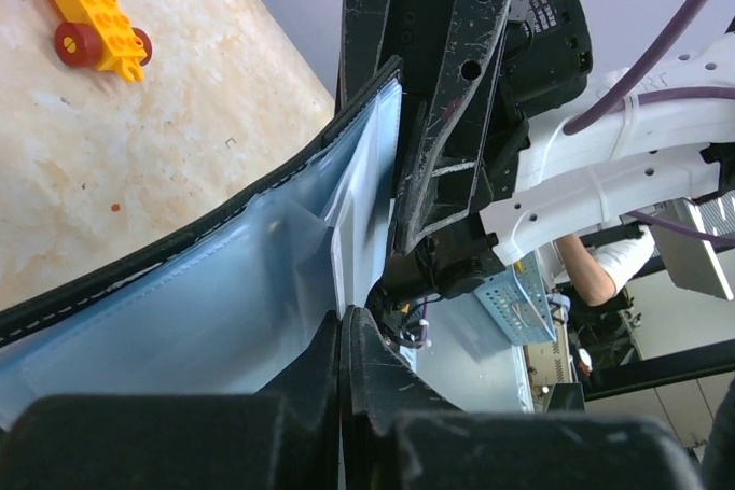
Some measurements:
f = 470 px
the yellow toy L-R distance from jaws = Left by 16.4cm.
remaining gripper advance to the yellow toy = 22.0cm.
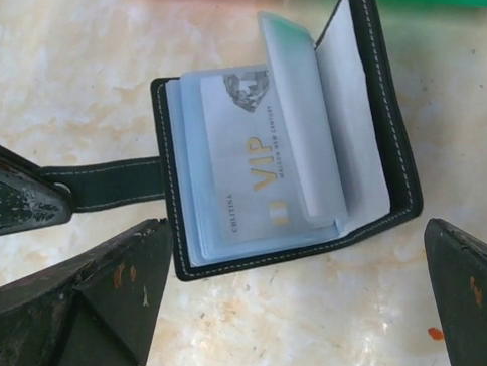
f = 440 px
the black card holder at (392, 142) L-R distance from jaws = Right by 3.5cm.
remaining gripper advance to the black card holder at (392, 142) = 2.5cm.
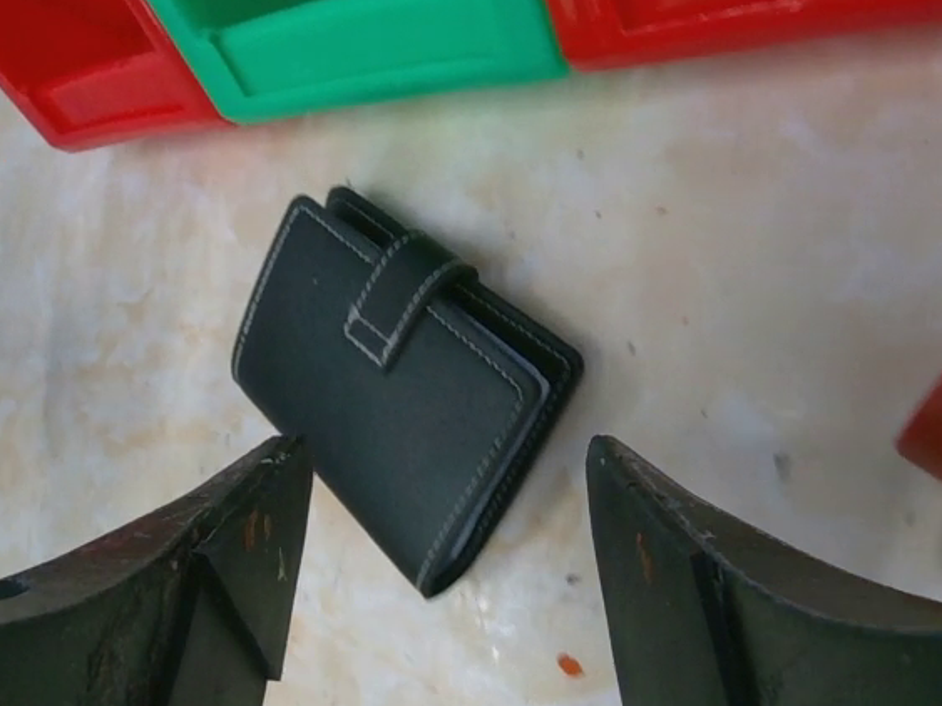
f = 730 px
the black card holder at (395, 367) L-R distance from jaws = Left by 1.4cm.
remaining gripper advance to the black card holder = 4.2cm.
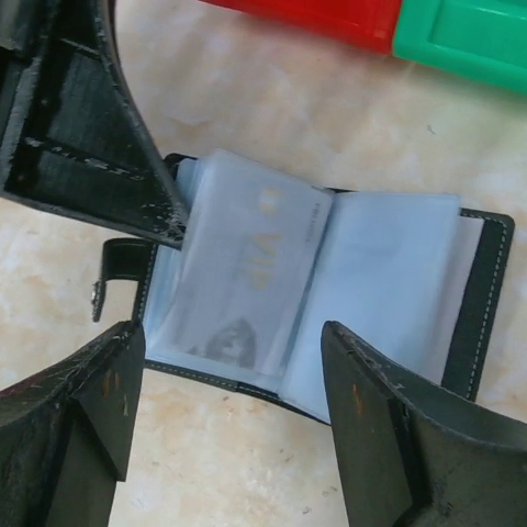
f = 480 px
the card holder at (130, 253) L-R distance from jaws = Left by 4.7cm.
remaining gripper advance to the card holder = 6.5cm.
